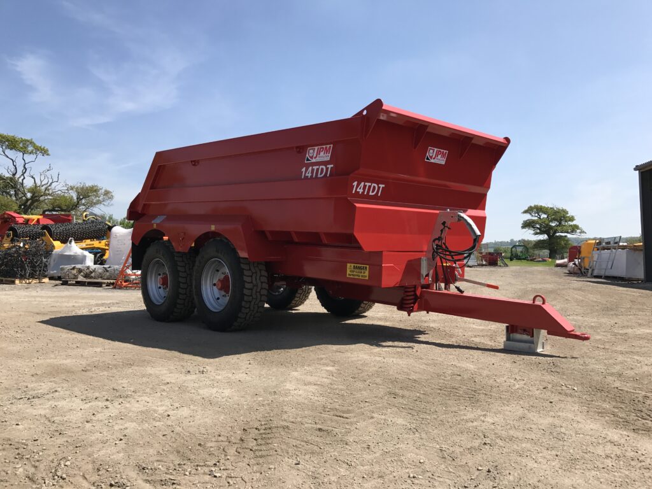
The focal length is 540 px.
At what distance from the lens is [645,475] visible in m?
2.87

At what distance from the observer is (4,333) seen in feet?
21.9

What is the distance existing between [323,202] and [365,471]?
3.64m

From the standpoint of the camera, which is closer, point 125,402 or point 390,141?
point 125,402

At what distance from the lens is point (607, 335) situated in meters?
7.12

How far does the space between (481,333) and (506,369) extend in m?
2.27

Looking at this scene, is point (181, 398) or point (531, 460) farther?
point (181, 398)

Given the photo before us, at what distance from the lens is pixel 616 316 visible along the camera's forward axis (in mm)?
9164

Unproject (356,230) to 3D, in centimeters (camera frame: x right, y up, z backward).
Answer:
(33, 15, -583)

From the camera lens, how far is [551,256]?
76.5 metres

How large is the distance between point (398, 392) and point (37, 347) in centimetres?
407

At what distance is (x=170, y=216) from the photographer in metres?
8.59

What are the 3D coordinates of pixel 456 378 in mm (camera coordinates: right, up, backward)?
(1144, -1177, -4750)

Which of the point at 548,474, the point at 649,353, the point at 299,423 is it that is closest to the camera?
the point at 548,474

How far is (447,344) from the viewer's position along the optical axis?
21.3 feet

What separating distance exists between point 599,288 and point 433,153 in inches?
478

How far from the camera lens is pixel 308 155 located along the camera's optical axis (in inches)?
251

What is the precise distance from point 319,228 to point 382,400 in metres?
2.53

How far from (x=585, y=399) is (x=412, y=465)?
193cm

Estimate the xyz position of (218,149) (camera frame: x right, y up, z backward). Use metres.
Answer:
(-1.51, 1.34, -7.64)

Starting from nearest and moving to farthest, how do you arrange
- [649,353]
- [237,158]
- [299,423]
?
[299,423] < [649,353] < [237,158]

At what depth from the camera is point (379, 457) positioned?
306 centimetres

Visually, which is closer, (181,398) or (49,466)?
(49,466)
